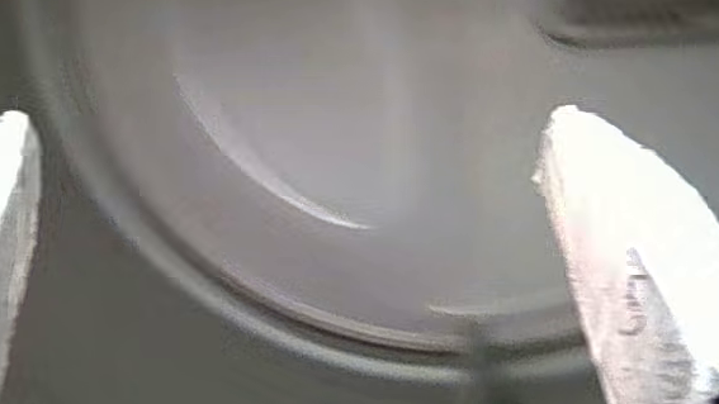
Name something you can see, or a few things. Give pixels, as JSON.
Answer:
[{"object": "drum", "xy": [373, 28]}]

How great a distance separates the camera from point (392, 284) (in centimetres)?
70.2

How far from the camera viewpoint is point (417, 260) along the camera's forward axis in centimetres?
69.6

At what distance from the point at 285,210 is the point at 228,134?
0.083m

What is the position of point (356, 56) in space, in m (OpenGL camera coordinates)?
(-0.004, 0.120, -0.680)

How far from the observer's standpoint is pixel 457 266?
2.263 ft

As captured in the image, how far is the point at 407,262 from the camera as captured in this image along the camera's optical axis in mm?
698

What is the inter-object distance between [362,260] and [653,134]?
24.1 centimetres

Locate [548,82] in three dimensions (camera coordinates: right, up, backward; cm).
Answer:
(14.0, 9.2, -65.9)

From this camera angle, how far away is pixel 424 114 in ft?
2.223

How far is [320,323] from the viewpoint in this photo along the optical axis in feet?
2.300

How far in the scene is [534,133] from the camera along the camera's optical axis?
2.162 ft

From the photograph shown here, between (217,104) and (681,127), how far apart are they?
0.361 m

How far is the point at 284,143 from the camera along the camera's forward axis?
708 millimetres
